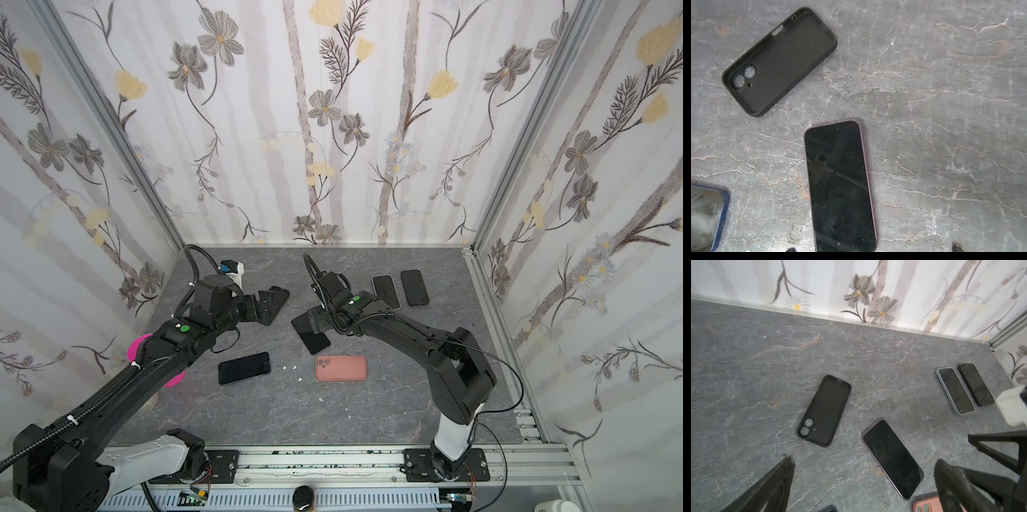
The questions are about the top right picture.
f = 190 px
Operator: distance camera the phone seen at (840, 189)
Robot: 0.215 m
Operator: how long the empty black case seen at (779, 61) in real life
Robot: 0.154 m
